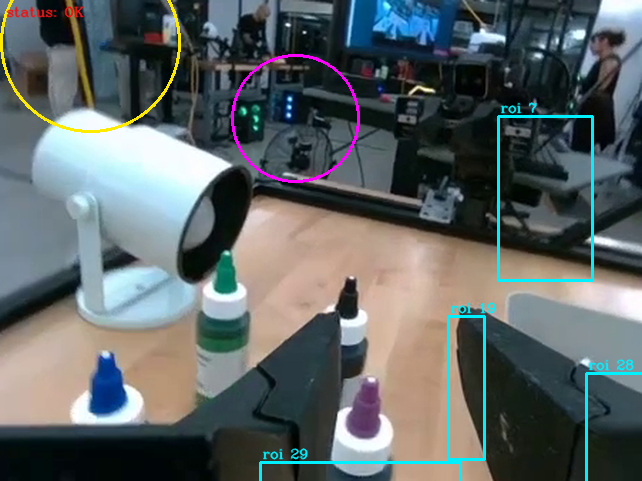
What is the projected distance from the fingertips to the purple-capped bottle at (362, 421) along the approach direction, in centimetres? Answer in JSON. {"value_cm": 5.7}
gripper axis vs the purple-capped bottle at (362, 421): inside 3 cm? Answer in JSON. {"value": false}
